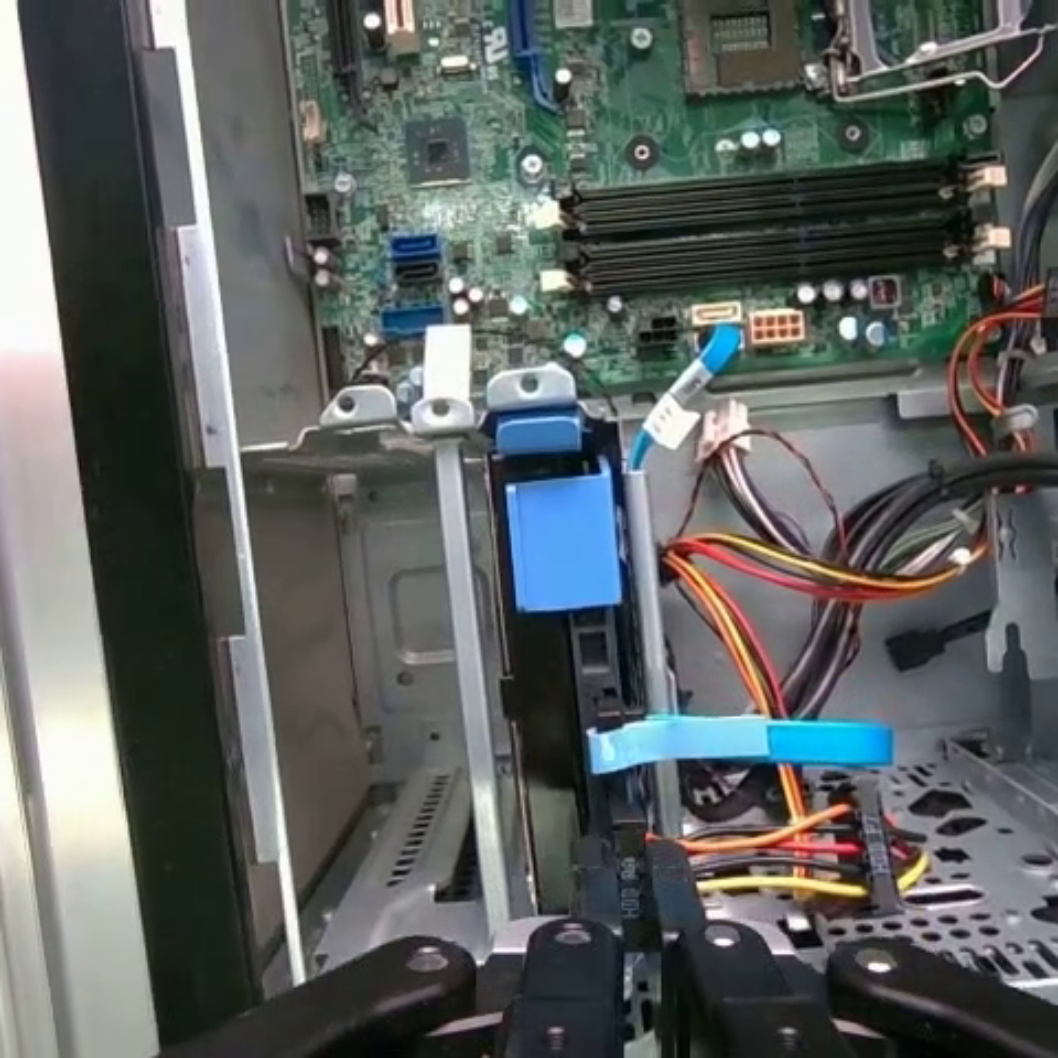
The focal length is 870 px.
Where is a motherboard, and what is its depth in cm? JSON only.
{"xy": [594, 181], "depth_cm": 30.6}
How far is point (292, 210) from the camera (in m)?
0.293
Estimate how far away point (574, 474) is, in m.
0.177
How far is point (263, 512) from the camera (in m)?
0.239
